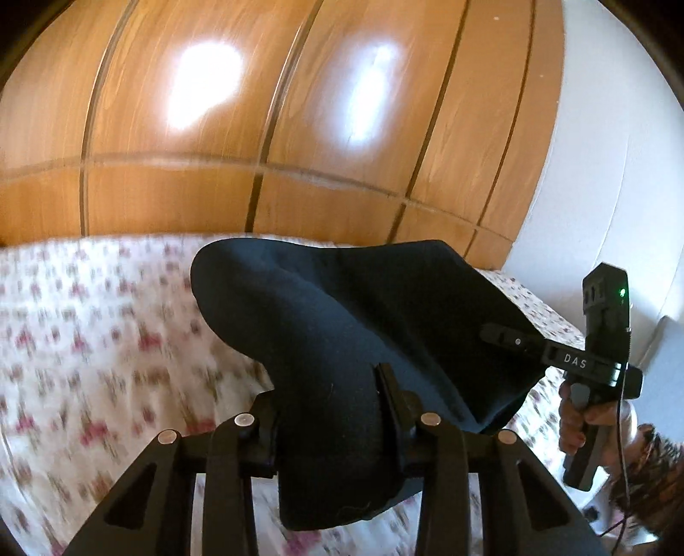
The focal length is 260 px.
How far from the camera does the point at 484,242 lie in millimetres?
920

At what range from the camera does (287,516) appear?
67 mm

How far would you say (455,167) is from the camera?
65.5cm

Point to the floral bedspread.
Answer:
[86,342]

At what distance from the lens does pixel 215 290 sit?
0.15m

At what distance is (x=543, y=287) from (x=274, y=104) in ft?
4.07

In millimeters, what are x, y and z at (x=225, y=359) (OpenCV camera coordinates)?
(-112, 63, 245)

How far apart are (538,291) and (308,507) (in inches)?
51.24

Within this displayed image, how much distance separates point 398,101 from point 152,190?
57.1cm

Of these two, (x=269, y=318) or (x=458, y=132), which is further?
(x=458, y=132)

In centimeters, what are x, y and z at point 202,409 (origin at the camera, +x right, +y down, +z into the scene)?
(-11.4, 9.6, 18.8)

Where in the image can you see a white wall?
[620,171]

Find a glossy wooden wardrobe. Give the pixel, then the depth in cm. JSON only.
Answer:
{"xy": [257, 128], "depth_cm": 41.8}

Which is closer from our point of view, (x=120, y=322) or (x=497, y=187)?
(x=120, y=322)

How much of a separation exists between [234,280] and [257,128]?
42.8 centimetres

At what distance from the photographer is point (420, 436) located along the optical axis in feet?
0.23

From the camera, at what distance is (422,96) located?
0.49 metres

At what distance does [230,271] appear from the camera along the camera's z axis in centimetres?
15.2

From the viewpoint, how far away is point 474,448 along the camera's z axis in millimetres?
63

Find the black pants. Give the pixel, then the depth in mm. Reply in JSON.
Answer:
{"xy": [342, 325], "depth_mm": 131}

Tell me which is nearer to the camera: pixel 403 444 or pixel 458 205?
pixel 403 444
